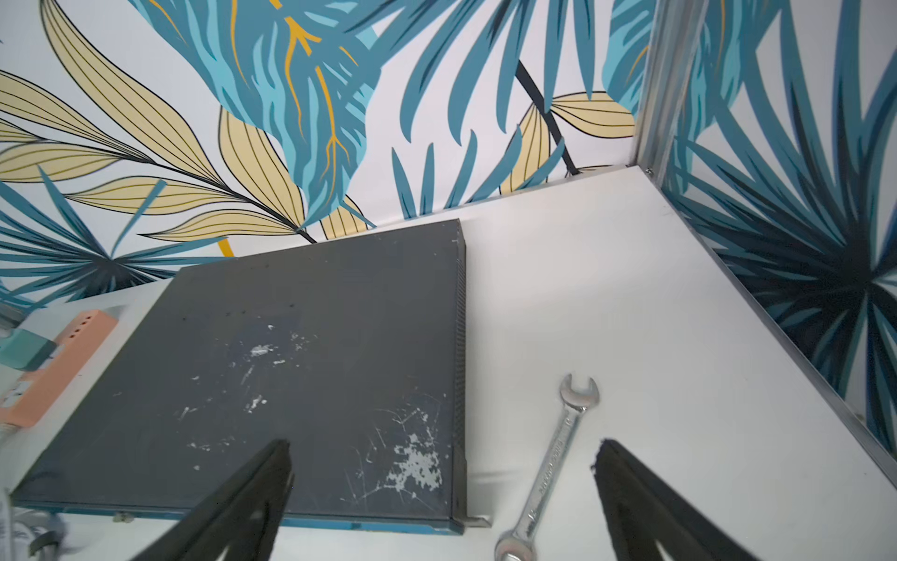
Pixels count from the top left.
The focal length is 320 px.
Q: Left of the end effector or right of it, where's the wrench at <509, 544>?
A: Right.
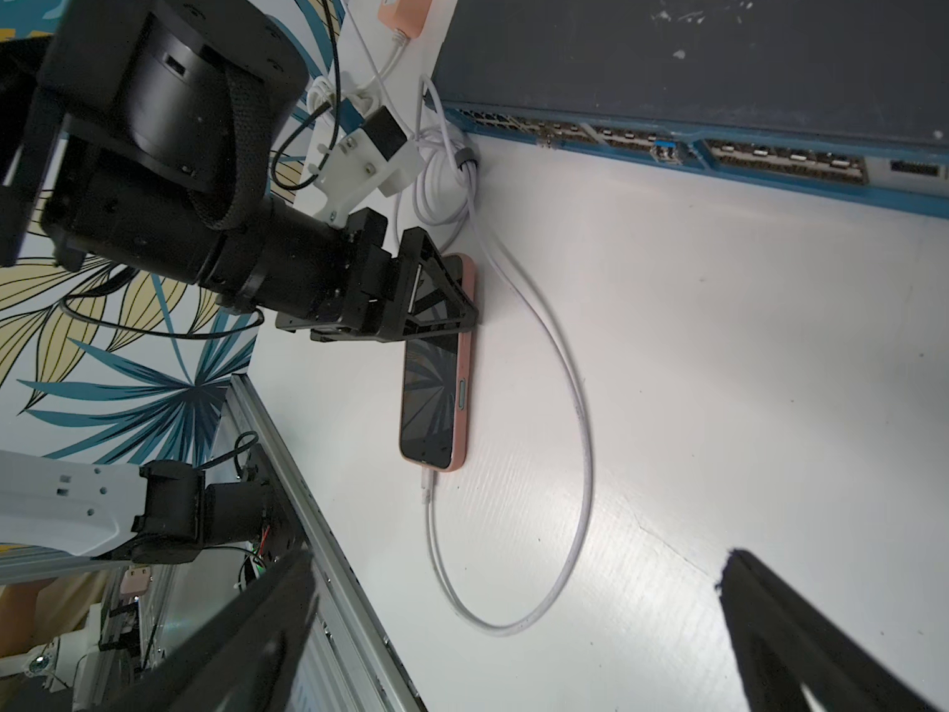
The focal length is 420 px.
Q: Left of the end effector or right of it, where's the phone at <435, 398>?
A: Left.
